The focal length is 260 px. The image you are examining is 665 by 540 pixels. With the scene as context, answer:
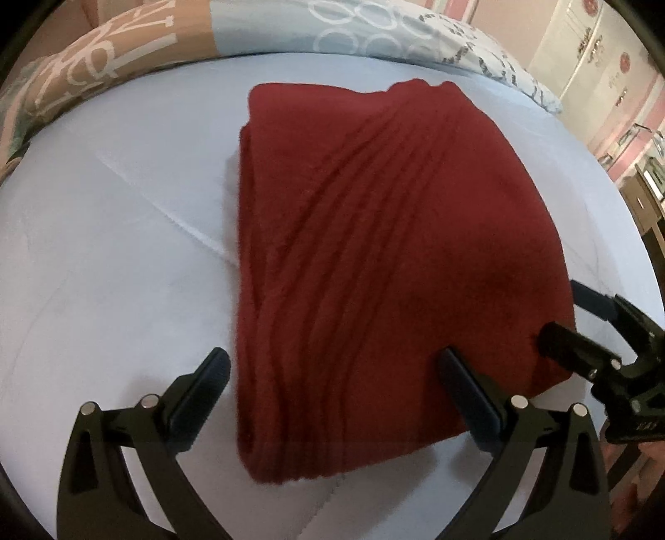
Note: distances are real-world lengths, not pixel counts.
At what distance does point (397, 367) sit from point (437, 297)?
36mm

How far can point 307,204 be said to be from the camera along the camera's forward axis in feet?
0.360

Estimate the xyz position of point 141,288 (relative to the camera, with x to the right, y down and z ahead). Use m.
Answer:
(-0.120, 0.010, 0.127)

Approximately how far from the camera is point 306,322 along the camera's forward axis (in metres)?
0.101

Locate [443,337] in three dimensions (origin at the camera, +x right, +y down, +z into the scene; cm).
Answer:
(5.0, 2.9, 10.6)

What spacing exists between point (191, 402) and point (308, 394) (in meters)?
0.047

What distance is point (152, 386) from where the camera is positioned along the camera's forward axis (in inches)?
4.02

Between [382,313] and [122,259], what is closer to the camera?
[382,313]

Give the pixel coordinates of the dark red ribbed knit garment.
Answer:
[387,258]

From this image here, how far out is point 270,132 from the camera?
4.64 inches

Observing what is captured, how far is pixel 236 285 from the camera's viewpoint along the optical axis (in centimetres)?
13.9

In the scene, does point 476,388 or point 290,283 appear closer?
point 476,388

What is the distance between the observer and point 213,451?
95 millimetres

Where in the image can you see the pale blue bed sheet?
[104, 258]

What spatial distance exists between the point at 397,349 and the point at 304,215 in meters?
0.070

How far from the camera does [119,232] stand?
0.142 meters

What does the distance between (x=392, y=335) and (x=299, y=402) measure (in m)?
0.048

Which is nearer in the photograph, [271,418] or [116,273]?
[271,418]

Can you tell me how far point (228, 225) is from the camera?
15.7 cm
